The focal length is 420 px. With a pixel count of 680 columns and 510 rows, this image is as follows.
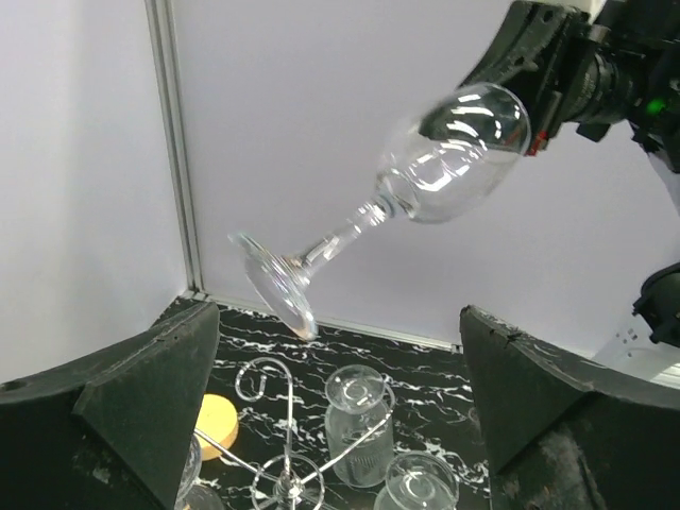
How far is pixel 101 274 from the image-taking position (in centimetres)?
70.6

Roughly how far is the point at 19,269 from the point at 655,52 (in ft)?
2.408

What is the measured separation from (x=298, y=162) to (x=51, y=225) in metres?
0.428

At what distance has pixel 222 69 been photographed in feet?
2.457

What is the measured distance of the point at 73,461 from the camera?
6.9cm

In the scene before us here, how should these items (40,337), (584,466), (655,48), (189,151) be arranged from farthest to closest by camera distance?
(189,151) > (40,337) > (655,48) > (584,466)

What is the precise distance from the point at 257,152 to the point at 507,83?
1.991 ft

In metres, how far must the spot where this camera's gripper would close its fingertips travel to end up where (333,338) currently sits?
0.776

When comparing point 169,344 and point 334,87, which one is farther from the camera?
point 334,87

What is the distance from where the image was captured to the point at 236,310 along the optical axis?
95.4 centimetres

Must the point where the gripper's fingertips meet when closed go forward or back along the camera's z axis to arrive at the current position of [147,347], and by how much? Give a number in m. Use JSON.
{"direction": "back", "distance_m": 0.051}

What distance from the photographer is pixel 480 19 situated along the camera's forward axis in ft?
2.075

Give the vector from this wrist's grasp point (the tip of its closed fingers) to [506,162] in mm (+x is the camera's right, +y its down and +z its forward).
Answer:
(111, -84, 125)

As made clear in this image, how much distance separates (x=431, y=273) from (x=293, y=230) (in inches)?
12.40

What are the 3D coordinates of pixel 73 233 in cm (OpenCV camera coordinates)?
(-40.9, -3.9, 62.8)

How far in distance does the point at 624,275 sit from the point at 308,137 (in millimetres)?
677

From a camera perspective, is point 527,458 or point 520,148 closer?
point 527,458

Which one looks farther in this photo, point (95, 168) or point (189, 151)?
point (189, 151)

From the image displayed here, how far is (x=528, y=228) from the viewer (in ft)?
2.624

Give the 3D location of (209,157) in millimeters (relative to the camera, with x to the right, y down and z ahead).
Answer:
(-271, -208, 851)

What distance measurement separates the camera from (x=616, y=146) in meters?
0.687

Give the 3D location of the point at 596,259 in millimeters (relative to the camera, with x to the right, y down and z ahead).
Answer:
(501, 2, 806)

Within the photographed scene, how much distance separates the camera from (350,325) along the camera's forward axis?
3.104 feet

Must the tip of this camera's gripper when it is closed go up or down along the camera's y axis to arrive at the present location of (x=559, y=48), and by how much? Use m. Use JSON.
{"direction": "up", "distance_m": 0.165}

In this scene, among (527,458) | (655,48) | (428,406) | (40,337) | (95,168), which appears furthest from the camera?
(428,406)

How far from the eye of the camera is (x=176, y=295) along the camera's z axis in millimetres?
985

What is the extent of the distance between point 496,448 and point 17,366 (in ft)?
2.229
